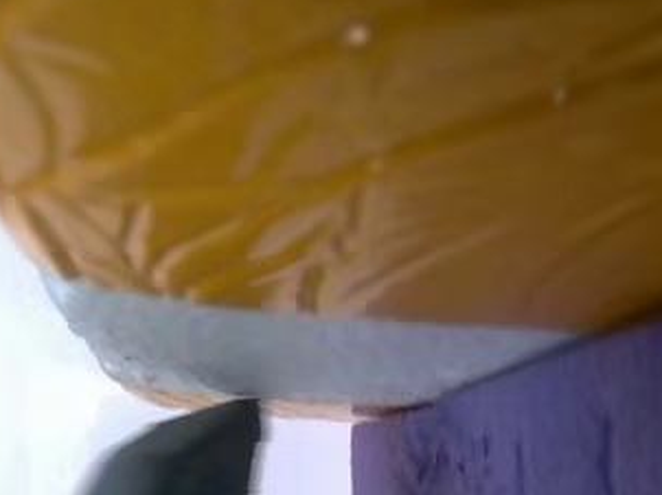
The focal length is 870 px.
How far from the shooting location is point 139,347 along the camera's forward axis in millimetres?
83

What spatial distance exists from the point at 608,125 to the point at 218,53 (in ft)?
0.070

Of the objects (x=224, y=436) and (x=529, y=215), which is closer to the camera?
(x=529, y=215)

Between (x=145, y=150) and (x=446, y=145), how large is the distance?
0.063 ft

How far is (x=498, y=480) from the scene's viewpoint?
0.248 ft

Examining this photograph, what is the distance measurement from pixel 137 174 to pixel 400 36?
0.076 feet

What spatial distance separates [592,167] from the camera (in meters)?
0.051

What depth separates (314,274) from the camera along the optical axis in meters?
0.064

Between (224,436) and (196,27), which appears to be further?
(224,436)

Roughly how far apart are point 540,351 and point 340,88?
0.102 ft

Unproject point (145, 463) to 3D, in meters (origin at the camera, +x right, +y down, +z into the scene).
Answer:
(-0.016, 0.019, 0.077)

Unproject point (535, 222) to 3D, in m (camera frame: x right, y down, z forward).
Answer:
(0.013, -0.002, 0.055)

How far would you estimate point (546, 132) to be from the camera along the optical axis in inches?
1.93

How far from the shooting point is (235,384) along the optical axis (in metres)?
0.090

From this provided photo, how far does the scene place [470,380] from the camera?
0.262ft

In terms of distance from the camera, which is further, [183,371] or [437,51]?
[183,371]

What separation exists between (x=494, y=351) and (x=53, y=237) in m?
0.035

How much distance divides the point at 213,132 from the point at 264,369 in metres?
0.035

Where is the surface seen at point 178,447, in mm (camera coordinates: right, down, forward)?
(-14, 18, 78)

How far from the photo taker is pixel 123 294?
72 mm

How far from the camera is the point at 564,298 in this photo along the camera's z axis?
0.061 m
